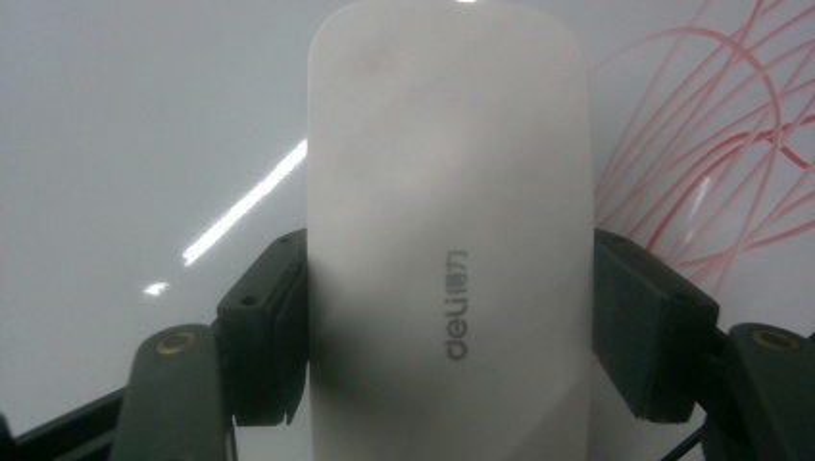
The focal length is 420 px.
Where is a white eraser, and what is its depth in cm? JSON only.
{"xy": [450, 237], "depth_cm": 8.5}
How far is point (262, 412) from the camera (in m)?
0.072
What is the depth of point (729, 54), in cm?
11.9
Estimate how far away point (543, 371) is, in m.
0.086
